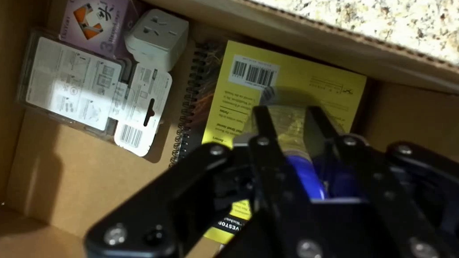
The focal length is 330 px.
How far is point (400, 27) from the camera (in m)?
0.337
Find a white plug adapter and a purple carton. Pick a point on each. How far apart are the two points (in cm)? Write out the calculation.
White plug adapter: at (157, 38), depth ≈ 32.7 cm
Purple carton: at (95, 18), depth ≈ 32.2 cm
Gap in the image plane ≈ 6.3 cm
Depth gap = 32.7 − 32.2 = 0.5 cm
Distance = √(gap in the image plane² + depth gap²) = √(6.3² + 0.5²) = 6.3 cm
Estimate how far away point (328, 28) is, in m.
0.109
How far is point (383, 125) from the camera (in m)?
0.280
